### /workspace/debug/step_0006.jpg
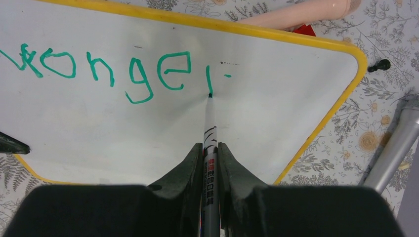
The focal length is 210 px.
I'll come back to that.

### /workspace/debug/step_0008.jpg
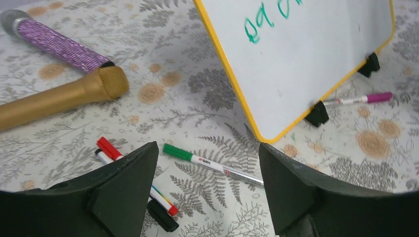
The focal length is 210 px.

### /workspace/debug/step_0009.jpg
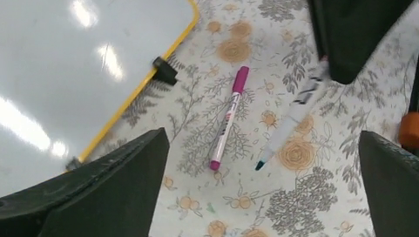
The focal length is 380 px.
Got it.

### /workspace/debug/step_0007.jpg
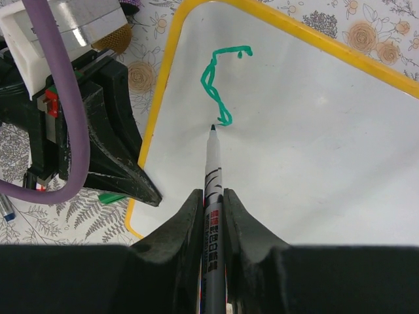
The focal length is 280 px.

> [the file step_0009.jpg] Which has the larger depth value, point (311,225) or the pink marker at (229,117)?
the pink marker at (229,117)
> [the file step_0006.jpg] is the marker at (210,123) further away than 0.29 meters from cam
no
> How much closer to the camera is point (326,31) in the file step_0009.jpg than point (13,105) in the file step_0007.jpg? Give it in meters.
0.032 meters
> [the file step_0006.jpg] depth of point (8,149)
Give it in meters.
about 0.249 meters
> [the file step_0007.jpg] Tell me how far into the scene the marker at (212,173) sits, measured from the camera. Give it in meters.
about 0.145 meters
